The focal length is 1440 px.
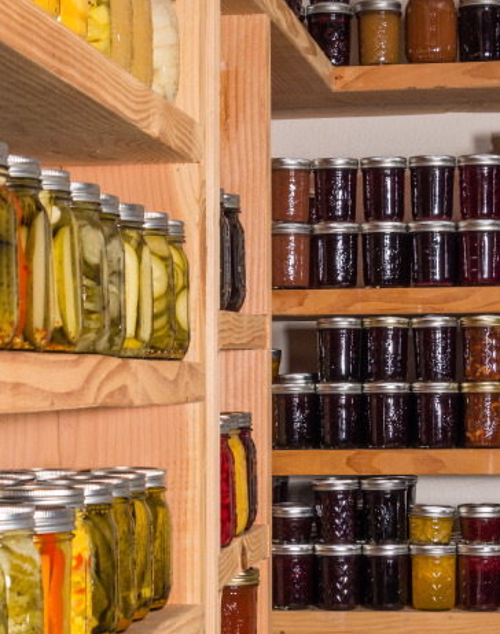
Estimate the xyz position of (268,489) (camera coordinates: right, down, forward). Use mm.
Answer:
(27, 248, 2066)

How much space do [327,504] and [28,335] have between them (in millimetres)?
1616

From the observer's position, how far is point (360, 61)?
2.73 metres

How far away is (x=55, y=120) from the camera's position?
1.25 meters

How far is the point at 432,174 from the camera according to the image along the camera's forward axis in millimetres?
2640

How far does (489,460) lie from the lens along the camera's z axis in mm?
2556

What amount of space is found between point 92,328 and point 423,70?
1614 millimetres

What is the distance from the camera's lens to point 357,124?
2.97m

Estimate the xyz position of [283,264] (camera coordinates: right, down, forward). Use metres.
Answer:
(0.06, -0.10, 2.65)

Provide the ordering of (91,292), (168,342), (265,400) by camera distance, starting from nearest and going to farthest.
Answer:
(91,292) < (168,342) < (265,400)

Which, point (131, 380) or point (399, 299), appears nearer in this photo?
point (131, 380)

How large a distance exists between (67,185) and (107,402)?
0.58ft

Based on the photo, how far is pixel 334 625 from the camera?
2559 mm

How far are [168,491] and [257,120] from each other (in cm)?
72

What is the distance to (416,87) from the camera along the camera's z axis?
2.66 metres

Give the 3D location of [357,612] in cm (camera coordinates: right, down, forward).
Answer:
(19, 53, 256)

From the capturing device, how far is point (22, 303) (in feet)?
3.39

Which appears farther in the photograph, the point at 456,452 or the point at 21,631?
the point at 456,452

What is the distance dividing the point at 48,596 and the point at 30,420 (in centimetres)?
58

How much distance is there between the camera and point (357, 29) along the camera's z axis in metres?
2.84

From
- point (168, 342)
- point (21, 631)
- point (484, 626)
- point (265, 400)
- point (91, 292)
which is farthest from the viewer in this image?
point (484, 626)

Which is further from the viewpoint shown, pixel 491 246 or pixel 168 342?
pixel 491 246

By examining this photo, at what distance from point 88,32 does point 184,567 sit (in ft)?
1.86
